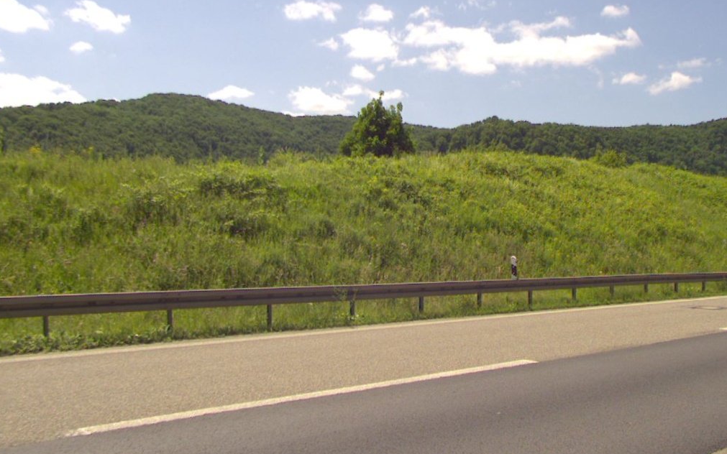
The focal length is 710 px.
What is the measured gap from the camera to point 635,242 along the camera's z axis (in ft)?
94.1

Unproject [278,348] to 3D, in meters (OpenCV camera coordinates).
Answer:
(-1.25, 1.73, 10.49)

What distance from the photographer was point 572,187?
32.2 meters

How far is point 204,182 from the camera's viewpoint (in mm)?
19453

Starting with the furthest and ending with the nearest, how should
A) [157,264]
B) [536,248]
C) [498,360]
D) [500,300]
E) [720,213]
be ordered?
[720,213] > [536,248] > [500,300] > [157,264] > [498,360]

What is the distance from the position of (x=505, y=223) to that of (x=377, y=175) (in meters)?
4.82

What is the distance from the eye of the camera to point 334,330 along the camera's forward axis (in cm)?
1292

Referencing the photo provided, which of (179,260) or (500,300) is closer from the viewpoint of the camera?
(179,260)

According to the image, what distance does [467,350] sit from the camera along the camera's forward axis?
10.3 m

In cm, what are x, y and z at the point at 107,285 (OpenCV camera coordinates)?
(-506, 112, 1418)

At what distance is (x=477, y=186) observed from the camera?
92.1ft

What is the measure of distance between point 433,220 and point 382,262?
395 centimetres

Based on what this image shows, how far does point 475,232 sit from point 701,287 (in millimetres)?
7948

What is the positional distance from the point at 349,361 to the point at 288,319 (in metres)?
4.74

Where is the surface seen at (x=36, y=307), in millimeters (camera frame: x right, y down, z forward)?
(-4896, 1161, 10752)

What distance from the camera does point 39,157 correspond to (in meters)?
17.8

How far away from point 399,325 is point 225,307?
3560 mm

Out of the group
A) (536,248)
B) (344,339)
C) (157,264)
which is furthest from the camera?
(536,248)

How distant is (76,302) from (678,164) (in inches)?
1881

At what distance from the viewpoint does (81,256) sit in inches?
566

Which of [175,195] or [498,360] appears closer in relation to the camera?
[498,360]

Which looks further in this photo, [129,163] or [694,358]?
[129,163]

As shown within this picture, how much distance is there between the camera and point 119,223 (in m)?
16.4
